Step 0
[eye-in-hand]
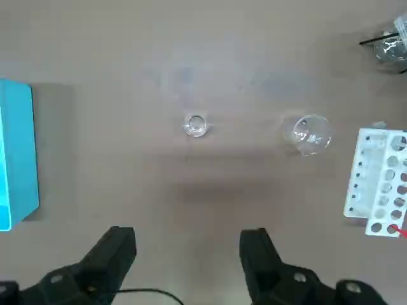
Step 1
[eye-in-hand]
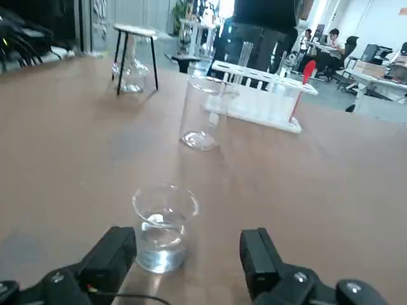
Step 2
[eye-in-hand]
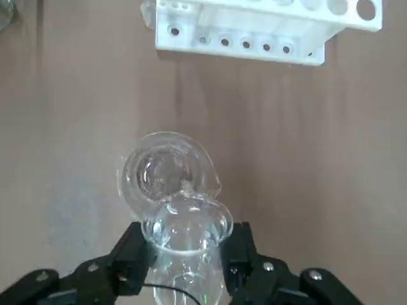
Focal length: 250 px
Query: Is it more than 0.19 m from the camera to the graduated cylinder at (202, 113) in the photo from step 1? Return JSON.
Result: {"result": true}
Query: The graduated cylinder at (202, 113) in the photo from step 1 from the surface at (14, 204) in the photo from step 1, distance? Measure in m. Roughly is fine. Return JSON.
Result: {"result_m": 0.25}
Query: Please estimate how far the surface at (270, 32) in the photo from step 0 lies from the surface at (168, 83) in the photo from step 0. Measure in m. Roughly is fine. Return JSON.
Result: {"result_m": 0.25}
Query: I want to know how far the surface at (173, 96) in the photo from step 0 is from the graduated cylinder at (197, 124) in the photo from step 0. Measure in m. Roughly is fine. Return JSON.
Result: {"result_m": 0.08}
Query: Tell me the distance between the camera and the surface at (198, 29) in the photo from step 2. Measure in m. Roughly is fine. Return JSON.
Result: {"result_m": 0.30}
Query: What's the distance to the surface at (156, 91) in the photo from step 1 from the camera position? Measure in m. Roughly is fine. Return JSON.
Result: {"result_m": 0.59}
